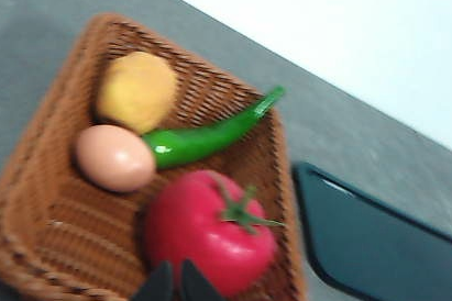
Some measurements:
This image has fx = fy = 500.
Q1. gripper to the basket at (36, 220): go left or go right?
A1. left

Q2. Is the tomato left or right of the gripper, and by how much?
A2. 0.019 meters to the right

Q3. Hey, is the egg within 0.44 meters of your fingertips right now?
A3. yes

Q4. does the gripper need to shift right to line up with the green pepper
A4. yes

